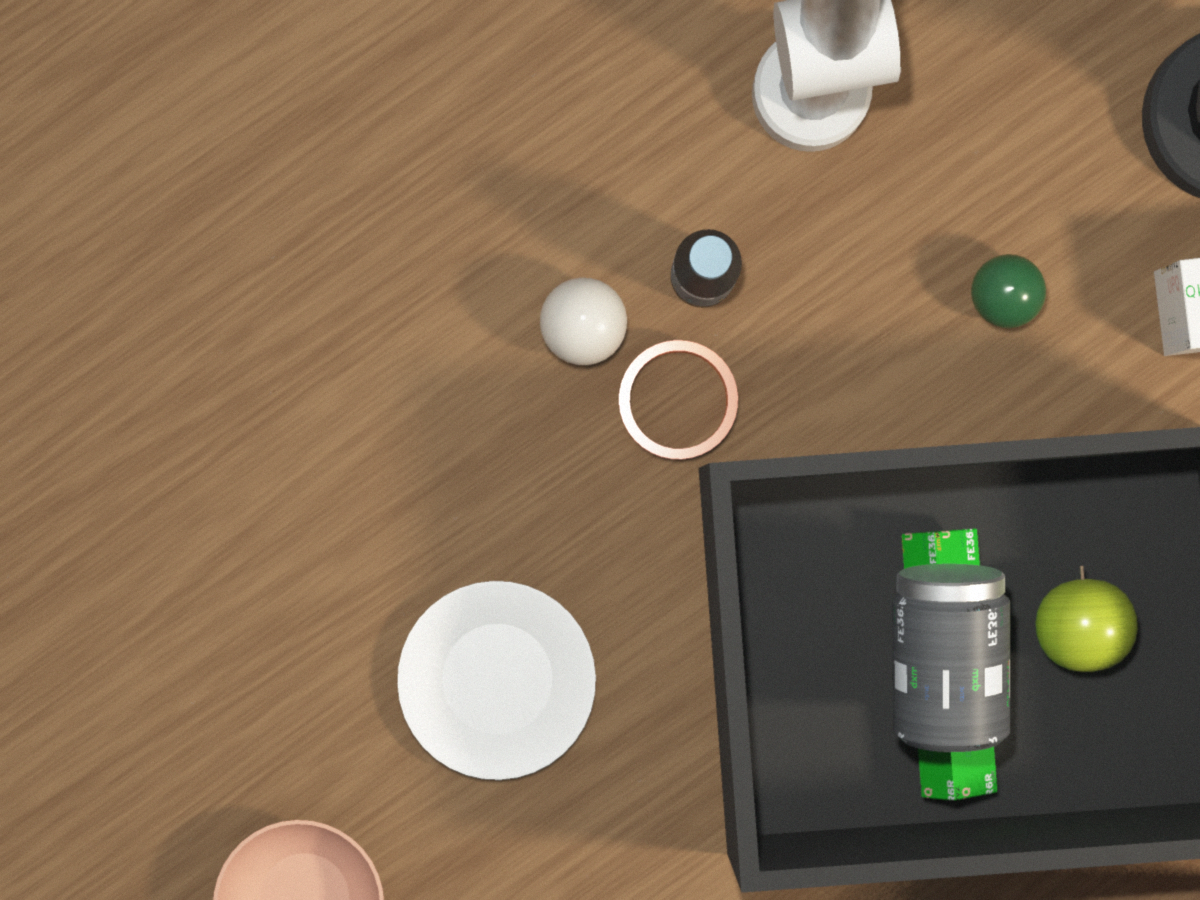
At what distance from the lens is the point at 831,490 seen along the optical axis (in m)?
1.70

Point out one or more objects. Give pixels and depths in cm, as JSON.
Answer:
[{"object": "ball", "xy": [1008, 291], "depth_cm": 164.6}, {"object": "plate", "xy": [496, 680], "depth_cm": 169.0}]

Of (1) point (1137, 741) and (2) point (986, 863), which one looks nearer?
(2) point (986, 863)

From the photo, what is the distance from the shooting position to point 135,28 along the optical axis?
1708 mm

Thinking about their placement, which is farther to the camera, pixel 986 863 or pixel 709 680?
pixel 709 680

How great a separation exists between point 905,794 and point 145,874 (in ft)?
1.94

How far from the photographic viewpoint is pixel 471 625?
168.9 centimetres

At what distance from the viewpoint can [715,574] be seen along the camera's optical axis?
155.6 centimetres

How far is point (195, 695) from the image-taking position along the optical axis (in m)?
1.69

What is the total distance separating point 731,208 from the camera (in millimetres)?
1704

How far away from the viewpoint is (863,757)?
5.543 feet

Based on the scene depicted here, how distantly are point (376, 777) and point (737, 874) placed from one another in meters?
0.31

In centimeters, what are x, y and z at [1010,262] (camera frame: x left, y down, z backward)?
(-31.1, -14.2, -165.4)

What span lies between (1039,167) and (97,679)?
83.4 cm

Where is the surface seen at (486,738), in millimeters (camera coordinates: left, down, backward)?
(88, 223, -1687)

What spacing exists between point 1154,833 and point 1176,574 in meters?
0.23

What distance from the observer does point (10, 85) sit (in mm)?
1707
